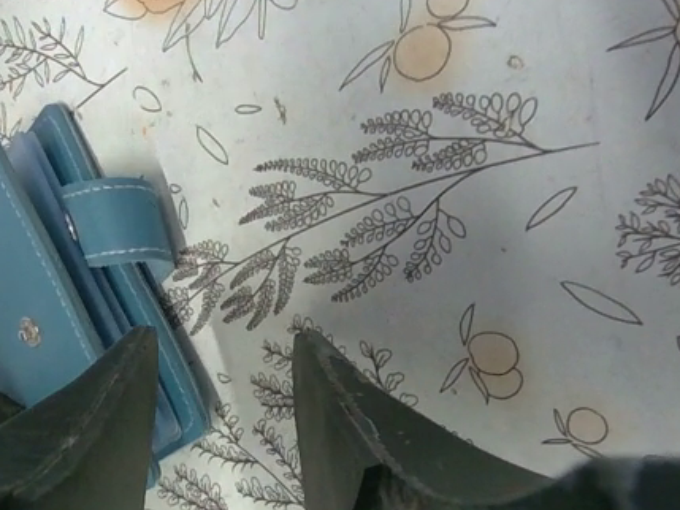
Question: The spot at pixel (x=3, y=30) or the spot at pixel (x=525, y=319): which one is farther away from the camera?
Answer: spot at pixel (x=3, y=30)

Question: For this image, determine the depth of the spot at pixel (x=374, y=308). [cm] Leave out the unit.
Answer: 15

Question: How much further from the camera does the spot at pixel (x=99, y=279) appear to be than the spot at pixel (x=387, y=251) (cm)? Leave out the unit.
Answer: 3

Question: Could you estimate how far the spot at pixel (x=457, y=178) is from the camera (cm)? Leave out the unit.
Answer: 14

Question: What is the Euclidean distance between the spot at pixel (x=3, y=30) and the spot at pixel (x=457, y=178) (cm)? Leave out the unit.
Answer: 15

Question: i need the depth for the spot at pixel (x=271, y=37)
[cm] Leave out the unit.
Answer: 15

